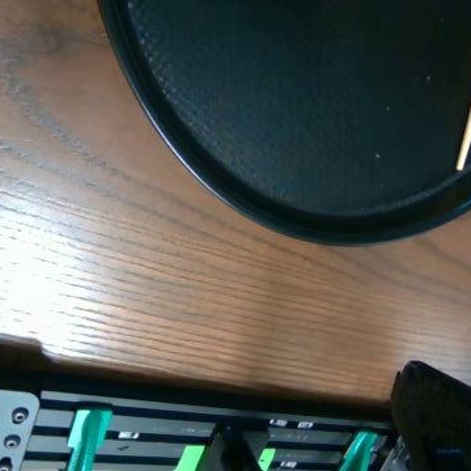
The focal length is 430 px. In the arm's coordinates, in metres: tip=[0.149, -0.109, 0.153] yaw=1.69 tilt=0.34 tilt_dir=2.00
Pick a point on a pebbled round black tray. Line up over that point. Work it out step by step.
Pebbled round black tray: at (304, 96)
Going straight down, the gripper lands at: (99, 198)
Offset right in the image ≈ 0.124 m
Offset up in the image ≈ 0.056 m
Image right, in the arm's axes = (cos(yaw), sin(yaw)) = (cos(1.69), sin(1.69)) = (-0.119, 0.993)
Image up, in the arm's axes = (-sin(yaw), cos(yaw)) = (-0.993, -0.119)
Move = offset right × image right + offset up × image up = 0.124 × (-0.119, 0.993) + 0.056 × (-0.993, -0.119) = (-0.070, 0.116) m
Target = tip + move = (0.149, -0.109) + (-0.070, 0.116) = (0.079, 0.007) m
Distance to move = √((-0.070)² + 0.116²) = 0.135 m
Lined up before moving (within 0.02 m)? 0.135 ≥ 0.02, so no
